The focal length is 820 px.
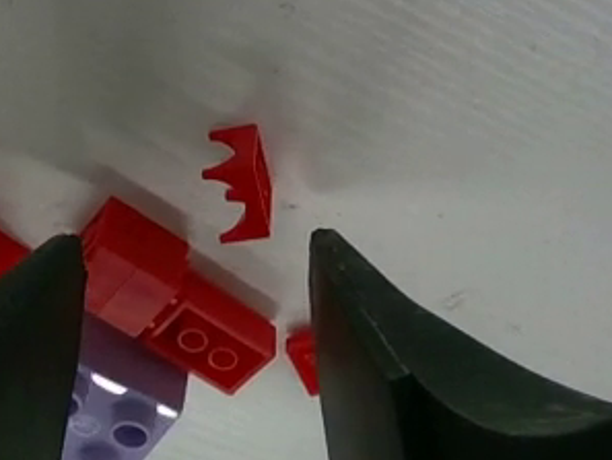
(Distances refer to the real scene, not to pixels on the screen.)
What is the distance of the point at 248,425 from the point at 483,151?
0.298 feet

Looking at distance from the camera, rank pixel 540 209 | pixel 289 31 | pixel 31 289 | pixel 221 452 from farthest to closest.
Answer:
pixel 221 452 → pixel 540 209 → pixel 289 31 → pixel 31 289

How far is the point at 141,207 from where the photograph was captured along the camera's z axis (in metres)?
0.166

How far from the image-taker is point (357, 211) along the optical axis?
0.549ft

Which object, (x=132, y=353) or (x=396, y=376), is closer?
(x=396, y=376)

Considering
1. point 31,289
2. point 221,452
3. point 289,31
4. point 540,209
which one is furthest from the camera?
point 221,452

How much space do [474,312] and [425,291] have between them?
0.041 ft

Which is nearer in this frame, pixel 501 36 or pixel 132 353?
pixel 501 36

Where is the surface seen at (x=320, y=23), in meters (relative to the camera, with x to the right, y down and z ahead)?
(0.003, -0.037, 0.143)

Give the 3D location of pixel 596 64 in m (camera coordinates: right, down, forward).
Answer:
(0.052, -0.030, 0.149)

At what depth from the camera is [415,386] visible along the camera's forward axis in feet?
0.267

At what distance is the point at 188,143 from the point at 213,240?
2.4 cm

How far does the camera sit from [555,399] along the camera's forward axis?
7.8 cm

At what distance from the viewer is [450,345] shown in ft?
0.311

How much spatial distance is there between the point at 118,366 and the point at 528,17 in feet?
0.347

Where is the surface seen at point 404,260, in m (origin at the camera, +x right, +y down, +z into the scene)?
(0.020, 0.006, 0.175)

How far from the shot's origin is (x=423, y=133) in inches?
6.18

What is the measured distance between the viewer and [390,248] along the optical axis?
173mm

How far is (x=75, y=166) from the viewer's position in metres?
0.160

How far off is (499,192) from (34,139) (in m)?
0.093

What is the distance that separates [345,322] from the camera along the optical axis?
0.106 meters

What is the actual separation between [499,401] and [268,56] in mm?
87

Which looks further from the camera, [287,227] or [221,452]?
[221,452]
